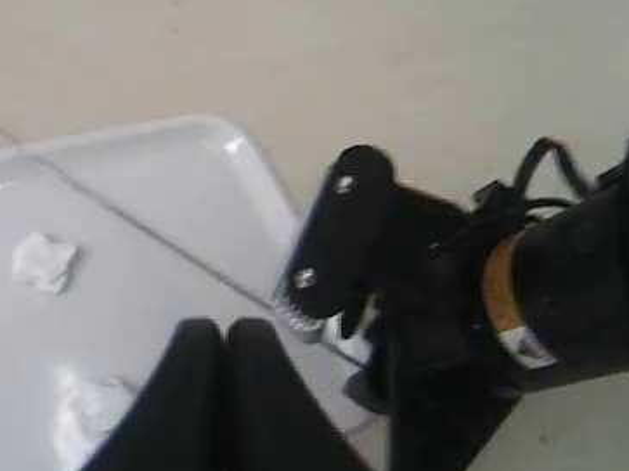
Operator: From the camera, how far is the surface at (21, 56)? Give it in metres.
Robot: 0.475 metres or so.
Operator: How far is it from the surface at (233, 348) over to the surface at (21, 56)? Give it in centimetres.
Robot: 41.9 centimetres
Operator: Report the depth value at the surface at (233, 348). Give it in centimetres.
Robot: Roughly 10.6 centimetres.
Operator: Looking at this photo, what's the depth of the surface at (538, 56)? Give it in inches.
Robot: Close to 28.0 inches.
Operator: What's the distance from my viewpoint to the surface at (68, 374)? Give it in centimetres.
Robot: The camera is 39.7 centimetres from the surface at (68, 374).
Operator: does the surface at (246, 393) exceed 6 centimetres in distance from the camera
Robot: yes
